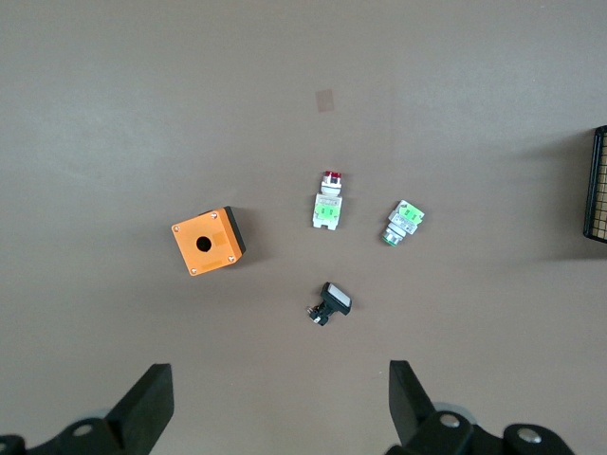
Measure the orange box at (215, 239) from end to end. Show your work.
True size: about 8.4 cm
Edge pixels: (181, 252), (238, 231)
Apparent size = sqrt((238 - 181)^2 + (252 - 231)^2) = 61 px
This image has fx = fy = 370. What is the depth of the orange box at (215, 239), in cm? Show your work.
Depth = focal length * true size / apparent size = 370 * 8.4 / 61 = 51.0 cm
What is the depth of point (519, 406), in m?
0.592
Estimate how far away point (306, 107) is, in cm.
52.4
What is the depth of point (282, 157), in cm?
53.9
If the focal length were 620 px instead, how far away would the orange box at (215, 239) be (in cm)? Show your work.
Depth = focal length * true size / apparent size = 620 * 8.4 / 61 = 85.4 cm
